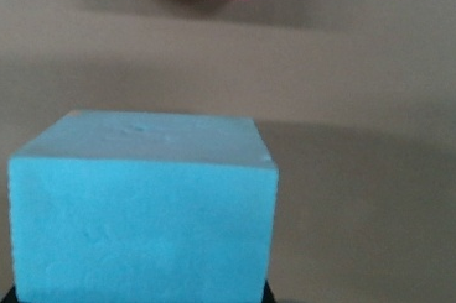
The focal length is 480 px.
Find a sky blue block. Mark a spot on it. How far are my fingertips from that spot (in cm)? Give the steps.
Where the fingertips would meet: pixel (148, 286), depth ≈ 16.4 cm
Sky blue block: pixel (143, 210), depth ≈ 10.7 cm
Forward = object depth - fingertip depth = 10.7 - 16.4 = -5.7 cm
Right of the fingertips ≈ 0.2 cm
Down from the fingertips ≈ -3.9 cm
Distance = √(forward² + right² + down²) = √((-5.7)² + 0.2² + (-3.9)²) = 6.9 cm
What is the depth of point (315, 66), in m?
0.22
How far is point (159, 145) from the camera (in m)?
0.12
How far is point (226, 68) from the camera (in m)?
0.23
